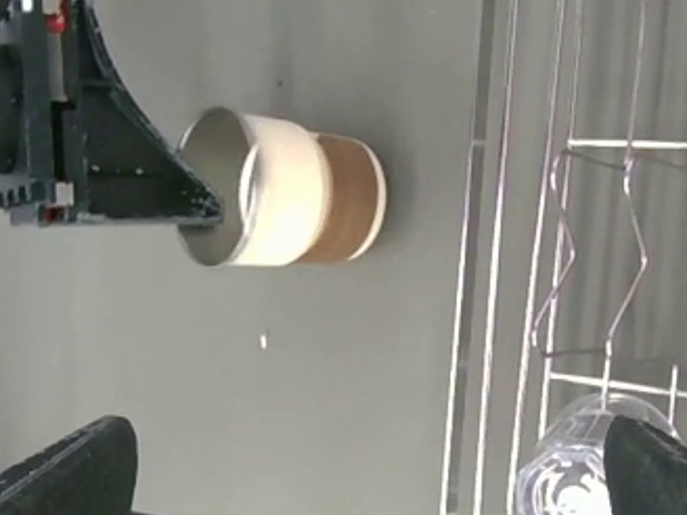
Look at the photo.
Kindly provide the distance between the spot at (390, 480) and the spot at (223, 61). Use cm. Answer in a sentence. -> distance from the spot at (390, 480) to the spot at (223, 61) is roughly 26.6cm
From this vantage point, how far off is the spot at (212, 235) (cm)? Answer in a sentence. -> The spot at (212, 235) sits 40.4cm from the camera.
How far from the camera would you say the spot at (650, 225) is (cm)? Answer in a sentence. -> From where the picture was taken, the spot at (650, 225) is about 38.1cm away.
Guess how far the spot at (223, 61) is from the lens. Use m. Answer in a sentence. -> The spot at (223, 61) appears at a camera distance of 0.506m.
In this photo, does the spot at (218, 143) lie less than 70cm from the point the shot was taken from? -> Yes.
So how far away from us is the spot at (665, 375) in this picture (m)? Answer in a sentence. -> The distance between the lens and the spot at (665, 375) is 0.375m.
